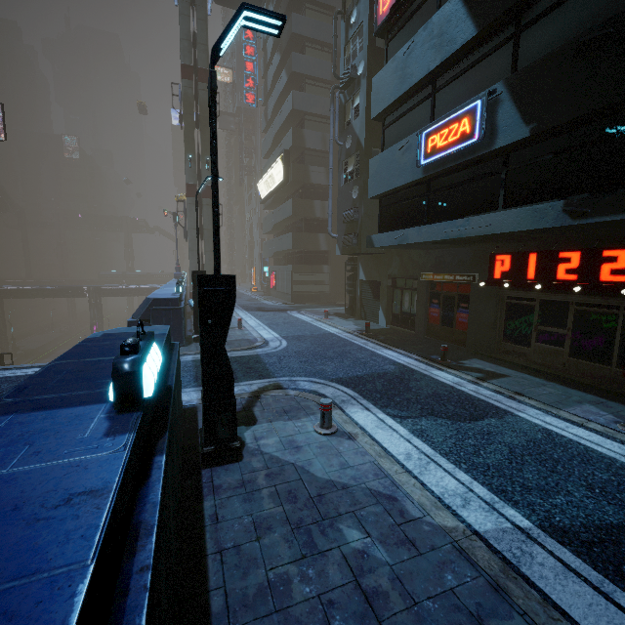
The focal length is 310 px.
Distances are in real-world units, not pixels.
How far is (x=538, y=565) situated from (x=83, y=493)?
14.4 ft

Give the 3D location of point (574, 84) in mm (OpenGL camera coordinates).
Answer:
(4992, 4341, -5949)

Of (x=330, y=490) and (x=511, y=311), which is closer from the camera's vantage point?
(x=330, y=490)

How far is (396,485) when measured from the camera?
4.59m

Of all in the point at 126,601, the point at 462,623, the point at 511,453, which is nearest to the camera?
the point at 126,601

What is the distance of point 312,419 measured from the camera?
660cm

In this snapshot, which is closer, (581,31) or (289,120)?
(581,31)

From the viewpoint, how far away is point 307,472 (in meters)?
4.88

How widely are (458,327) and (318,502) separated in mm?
10510

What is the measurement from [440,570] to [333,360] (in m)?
7.68

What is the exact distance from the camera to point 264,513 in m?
4.05

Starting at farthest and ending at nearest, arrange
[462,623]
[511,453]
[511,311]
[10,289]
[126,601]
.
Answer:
[10,289] > [511,311] > [511,453] > [462,623] > [126,601]

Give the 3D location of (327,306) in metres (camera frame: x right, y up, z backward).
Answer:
(1.32, 0.56, -27.33)

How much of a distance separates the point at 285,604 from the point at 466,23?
40.2ft

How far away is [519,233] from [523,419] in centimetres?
434

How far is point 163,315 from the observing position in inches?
478

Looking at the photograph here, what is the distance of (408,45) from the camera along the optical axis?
10125 mm

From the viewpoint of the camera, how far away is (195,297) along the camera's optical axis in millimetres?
13055

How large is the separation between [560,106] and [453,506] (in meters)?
7.59

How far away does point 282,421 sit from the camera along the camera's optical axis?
21.3 ft

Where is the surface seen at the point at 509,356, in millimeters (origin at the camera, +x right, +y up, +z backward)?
(6902, -1559, -10961)

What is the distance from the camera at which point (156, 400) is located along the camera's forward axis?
3.44 metres
